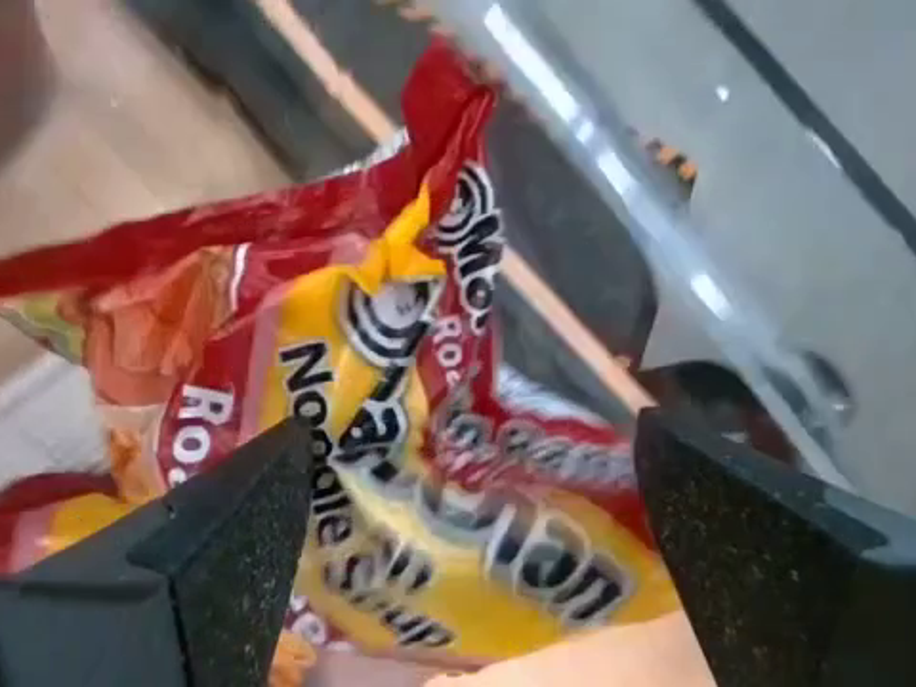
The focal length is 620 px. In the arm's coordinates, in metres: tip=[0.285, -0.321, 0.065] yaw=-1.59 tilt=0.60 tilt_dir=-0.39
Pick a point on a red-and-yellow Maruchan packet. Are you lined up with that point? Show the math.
Red-and-yellow Maruchan packet: pixel (380, 382)
Spot straight below the gripper: (462, 446)
Gap right in the picture: about -0.016 m
Gap up in the picture: about 0.012 m
Picture right, in the arm's axes = (cos(yaw), sin(yaw)) = (cos(-1.59), sin(-1.59)) = (-0.019, -1.000)
Picture up, in the arm's axes = (-sin(yaw), cos(yaw)) = (1.000, -0.019)
Move = gap right * picture right + gap up * picture up = -0.016 * (-0.019, -1.000) + 0.012 * (1.000, -0.019) = (0.012, 0.016) m
Goal = tip + move = (0.285, -0.321) + (0.012, 0.016) = (0.297, -0.305) m
Distance to move = sqrt(0.012^2 + 0.016^2) = 0.02000 m
Lined up (within 0.02 m)? 0.02000 >= 0.02, so no
